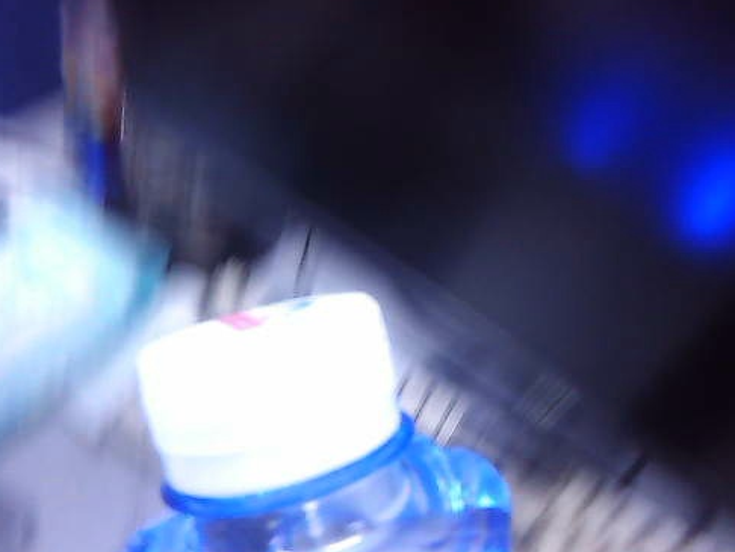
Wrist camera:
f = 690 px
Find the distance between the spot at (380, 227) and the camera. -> ~0.360 m.
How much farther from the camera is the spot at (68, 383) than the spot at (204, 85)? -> ~0.141 m.
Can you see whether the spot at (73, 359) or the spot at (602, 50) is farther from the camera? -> The spot at (73, 359).
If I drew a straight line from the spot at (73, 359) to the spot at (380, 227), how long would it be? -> ~0.285 m.
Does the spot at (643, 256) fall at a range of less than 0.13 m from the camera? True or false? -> False.
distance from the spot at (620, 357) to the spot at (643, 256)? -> ~0.063 m.
